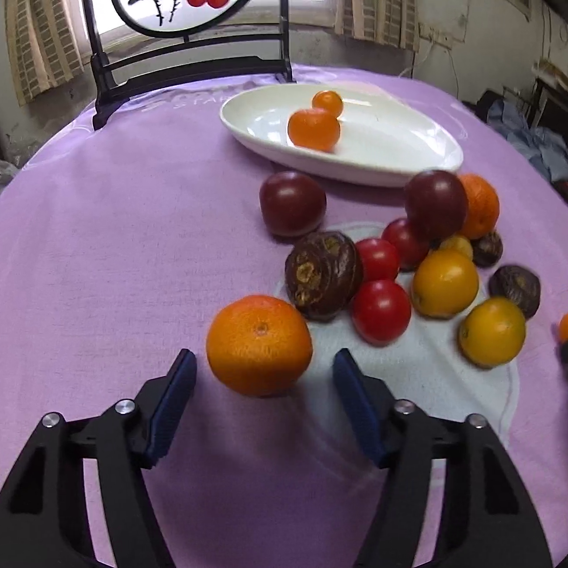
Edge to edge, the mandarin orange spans 4 cm.
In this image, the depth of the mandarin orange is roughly 10 cm.
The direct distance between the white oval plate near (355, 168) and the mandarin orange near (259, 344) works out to 13 cm.
